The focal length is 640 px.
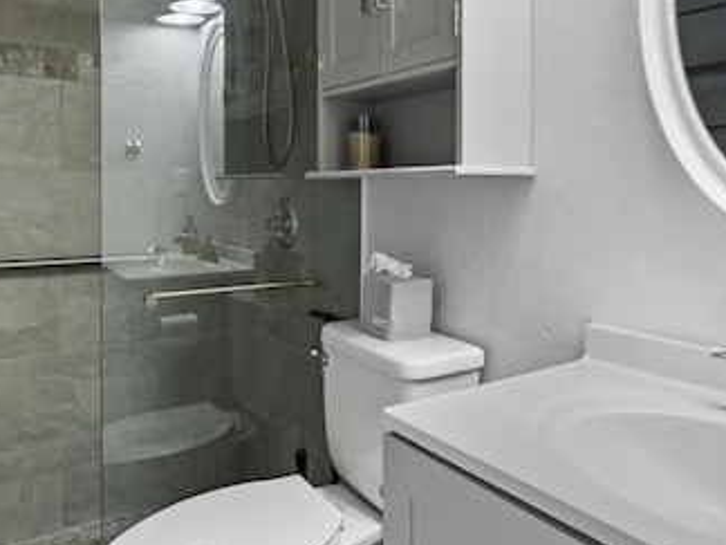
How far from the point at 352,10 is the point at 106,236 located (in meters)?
0.86

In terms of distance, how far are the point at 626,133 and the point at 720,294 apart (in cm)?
33

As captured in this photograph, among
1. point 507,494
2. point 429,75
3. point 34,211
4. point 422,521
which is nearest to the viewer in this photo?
point 507,494

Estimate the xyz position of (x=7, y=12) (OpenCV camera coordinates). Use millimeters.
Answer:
(-1243, -918, 2221)

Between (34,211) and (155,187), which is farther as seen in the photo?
(34,211)

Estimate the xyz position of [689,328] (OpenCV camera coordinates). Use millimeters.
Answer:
(564, 93, 1104)

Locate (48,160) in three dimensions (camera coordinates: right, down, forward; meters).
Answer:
(-1.13, -0.42, 2.35)

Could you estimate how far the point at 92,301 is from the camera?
249 cm

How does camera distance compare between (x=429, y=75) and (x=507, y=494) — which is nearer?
(x=507, y=494)

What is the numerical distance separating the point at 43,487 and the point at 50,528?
147 millimetres

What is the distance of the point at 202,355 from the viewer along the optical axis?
6.01 feet

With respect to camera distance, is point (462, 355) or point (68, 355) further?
point (68, 355)

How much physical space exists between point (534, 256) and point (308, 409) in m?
0.84

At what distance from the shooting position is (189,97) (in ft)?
5.48

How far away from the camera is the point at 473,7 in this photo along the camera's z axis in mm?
1281

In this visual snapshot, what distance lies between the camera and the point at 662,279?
113cm

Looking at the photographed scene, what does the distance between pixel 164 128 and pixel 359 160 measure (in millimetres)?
518

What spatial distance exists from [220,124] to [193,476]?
971mm

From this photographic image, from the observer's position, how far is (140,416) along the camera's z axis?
180cm

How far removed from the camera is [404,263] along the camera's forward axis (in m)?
1.75

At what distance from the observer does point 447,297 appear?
166 cm

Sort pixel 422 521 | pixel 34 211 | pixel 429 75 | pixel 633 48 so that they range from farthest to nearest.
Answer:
pixel 34 211, pixel 429 75, pixel 633 48, pixel 422 521

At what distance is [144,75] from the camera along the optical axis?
162 cm
